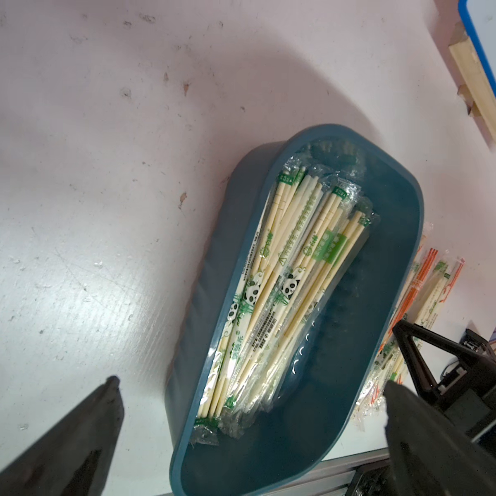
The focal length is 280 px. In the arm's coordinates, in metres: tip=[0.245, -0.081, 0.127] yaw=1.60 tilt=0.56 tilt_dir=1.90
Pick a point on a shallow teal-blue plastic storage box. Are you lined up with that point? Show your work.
Shallow teal-blue plastic storage box: pixel (293, 435)
Going straight down, the gripper lands at: (161, 276)
Gap right in the image: about 0.095 m
Gap up in the image: about -0.159 m
Image right, in the arm's axes = (cos(yaw), sin(yaw)) = (cos(1.60), sin(1.60)) = (-0.029, 1.000)
Image up, in the arm's axes = (-sin(yaw), cos(yaw)) = (-1.000, -0.029)
Move = gap right * image right + gap up * image up = 0.095 * (-0.029, 1.000) + (-0.159) * (-1.000, -0.029) = (0.156, 0.100) m
Goal = tip + move = (0.245, -0.081) + (0.156, 0.100) = (0.401, 0.019) m
Distance to move = sqrt(0.156^2 + 0.100^2) = 0.185 m
Lined up (within 0.02 m)? 0.185 >= 0.02, so no
